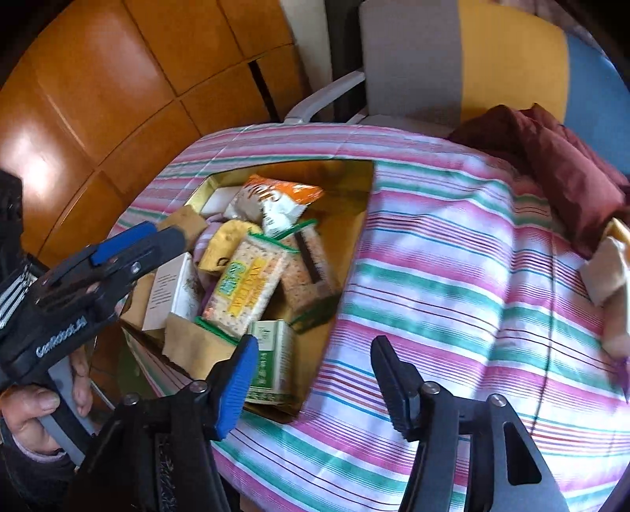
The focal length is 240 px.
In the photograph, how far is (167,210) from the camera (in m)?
0.44

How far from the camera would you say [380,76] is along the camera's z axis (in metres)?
0.65

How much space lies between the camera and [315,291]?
0.689 ft

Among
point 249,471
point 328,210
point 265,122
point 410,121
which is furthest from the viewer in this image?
point 265,122

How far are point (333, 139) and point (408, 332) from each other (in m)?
0.36

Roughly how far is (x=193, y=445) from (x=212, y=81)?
111.1 centimetres

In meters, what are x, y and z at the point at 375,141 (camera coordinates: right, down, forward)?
(0.103, -0.224, 0.352)

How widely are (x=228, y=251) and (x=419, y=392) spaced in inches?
8.56

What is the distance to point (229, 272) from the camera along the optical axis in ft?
0.71

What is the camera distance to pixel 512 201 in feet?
0.77

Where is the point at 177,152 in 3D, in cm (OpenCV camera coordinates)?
(-51.9, -47.1, 72.7)

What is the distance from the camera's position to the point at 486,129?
0.911ft

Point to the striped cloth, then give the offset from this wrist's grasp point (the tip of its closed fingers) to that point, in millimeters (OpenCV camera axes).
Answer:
[452, 275], offset (134, -37, 79)

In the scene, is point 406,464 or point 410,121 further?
point 410,121

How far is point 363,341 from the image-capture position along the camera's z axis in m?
0.20

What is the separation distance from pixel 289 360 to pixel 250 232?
0.422 ft

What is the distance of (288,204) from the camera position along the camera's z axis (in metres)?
0.27

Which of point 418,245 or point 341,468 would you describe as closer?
point 341,468
